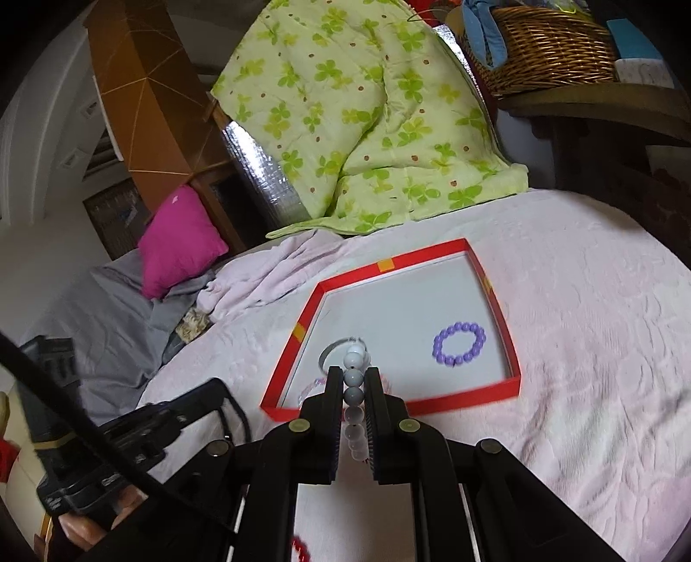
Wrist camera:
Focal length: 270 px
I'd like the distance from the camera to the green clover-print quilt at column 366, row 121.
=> The green clover-print quilt at column 366, row 121 sits about 717 millimetres away.
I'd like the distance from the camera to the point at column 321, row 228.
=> The point at column 321, row 228 sits about 723 millimetres away.
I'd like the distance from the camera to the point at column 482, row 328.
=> The point at column 482, row 328 sits about 254 millimetres away.
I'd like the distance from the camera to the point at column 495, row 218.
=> The point at column 495, row 218 sits about 455 millimetres away.
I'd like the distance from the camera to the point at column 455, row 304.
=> The point at column 455, row 304 sits about 308 millimetres away.
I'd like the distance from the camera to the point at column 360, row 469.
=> The point at column 360, row 469 sits about 200 millimetres away.
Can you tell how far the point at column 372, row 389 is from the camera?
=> I'd estimate 101 millimetres.
